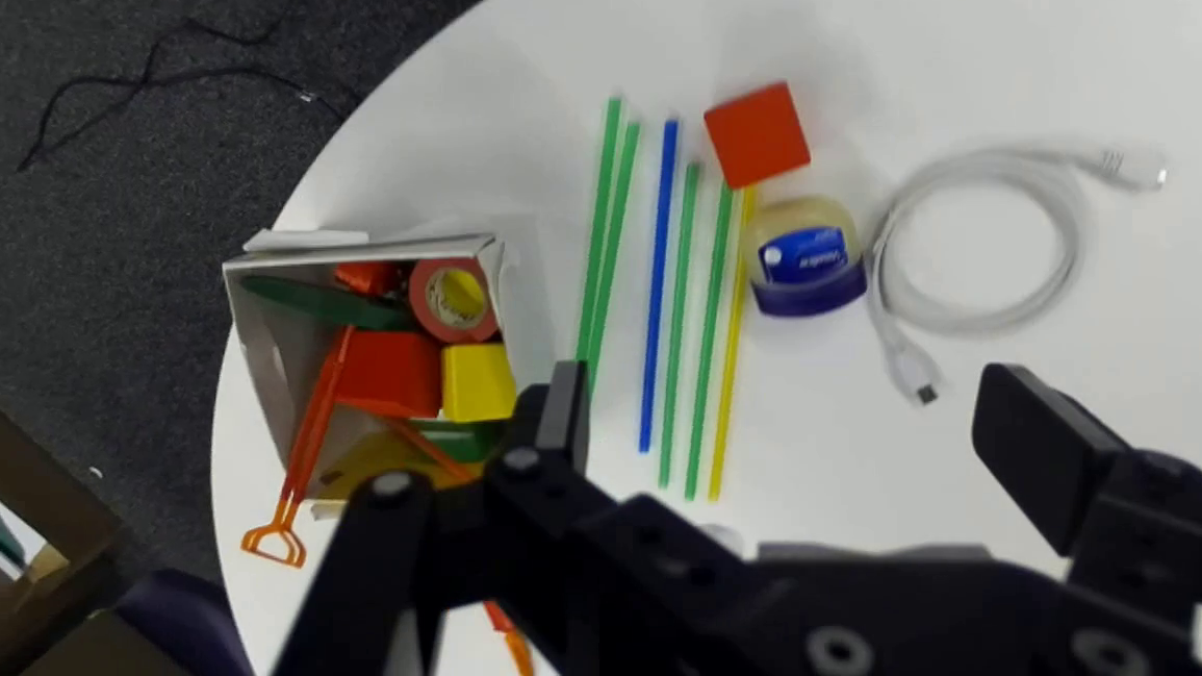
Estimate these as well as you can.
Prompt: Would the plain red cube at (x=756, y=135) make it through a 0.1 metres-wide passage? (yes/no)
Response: Yes.

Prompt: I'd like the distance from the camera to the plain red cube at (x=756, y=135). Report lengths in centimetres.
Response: 40.9

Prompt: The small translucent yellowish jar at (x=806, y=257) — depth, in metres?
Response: 0.433

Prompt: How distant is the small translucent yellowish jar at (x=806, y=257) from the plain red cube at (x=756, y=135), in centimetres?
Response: 8.0

